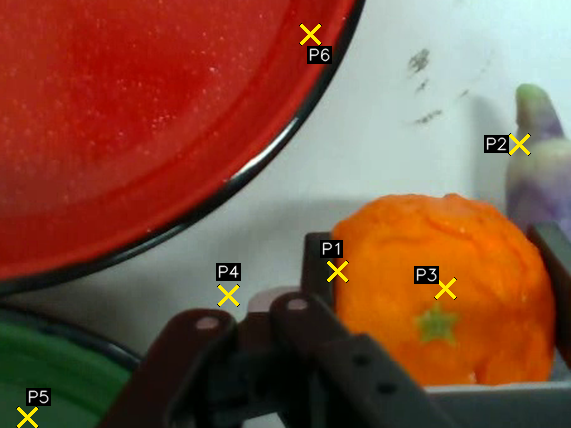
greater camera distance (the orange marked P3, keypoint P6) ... Keypoint P6.
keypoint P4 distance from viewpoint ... 0.241 m.
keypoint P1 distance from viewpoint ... 0.178 m.
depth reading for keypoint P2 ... 0.227 m.
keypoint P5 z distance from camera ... 0.231 m.
